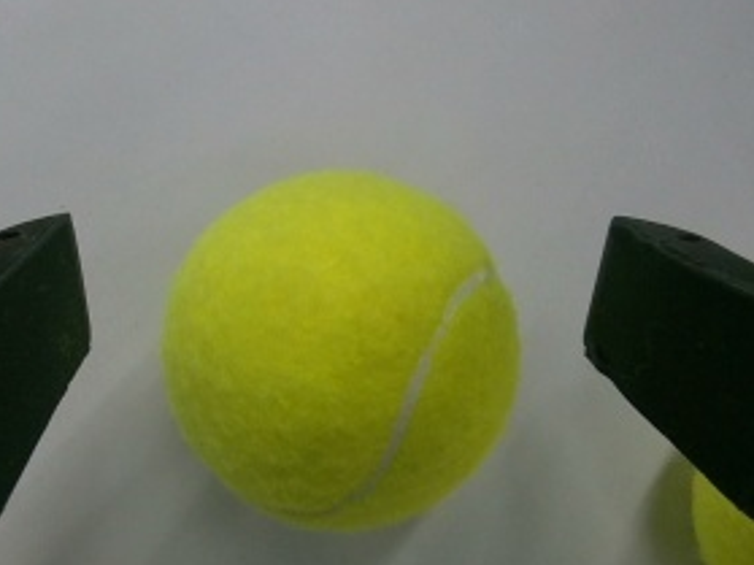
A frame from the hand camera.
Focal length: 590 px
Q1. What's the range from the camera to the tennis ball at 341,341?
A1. Around 3.2 in.

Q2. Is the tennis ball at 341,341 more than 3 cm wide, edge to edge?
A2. Yes.

